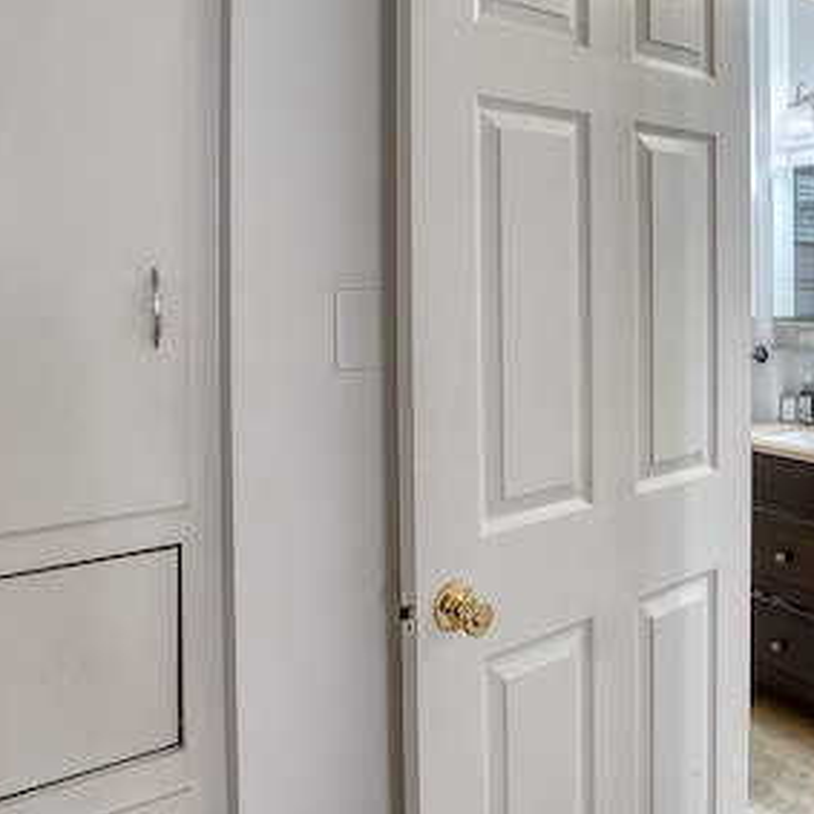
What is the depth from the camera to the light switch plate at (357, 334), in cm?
120.0
